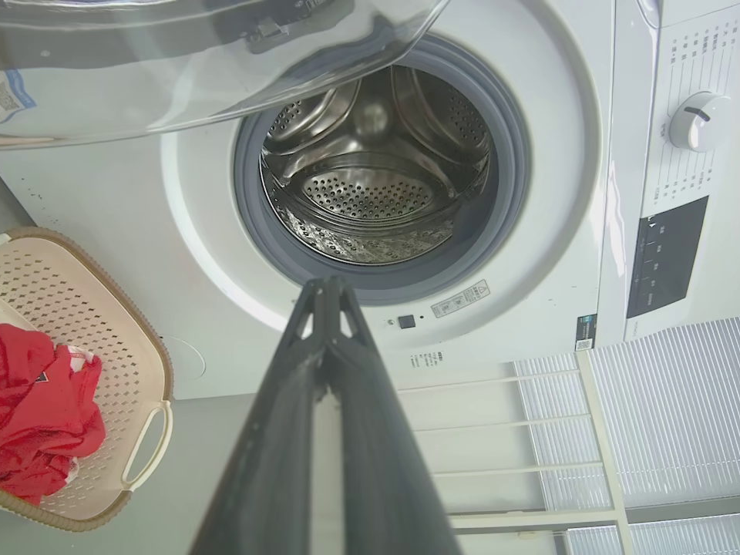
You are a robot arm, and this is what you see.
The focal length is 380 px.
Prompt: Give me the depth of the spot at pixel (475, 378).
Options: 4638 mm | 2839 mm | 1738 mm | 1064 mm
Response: 1738 mm

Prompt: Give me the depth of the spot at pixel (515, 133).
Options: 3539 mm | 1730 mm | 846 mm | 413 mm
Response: 413 mm

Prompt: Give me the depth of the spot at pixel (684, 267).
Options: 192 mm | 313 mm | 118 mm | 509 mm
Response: 509 mm

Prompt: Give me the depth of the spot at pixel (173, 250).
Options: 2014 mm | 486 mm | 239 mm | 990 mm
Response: 486 mm

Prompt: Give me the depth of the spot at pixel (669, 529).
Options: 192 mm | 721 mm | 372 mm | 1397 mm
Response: 1397 mm

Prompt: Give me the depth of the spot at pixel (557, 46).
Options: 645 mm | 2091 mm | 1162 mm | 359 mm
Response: 359 mm

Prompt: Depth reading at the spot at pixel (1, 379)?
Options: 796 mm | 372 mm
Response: 372 mm

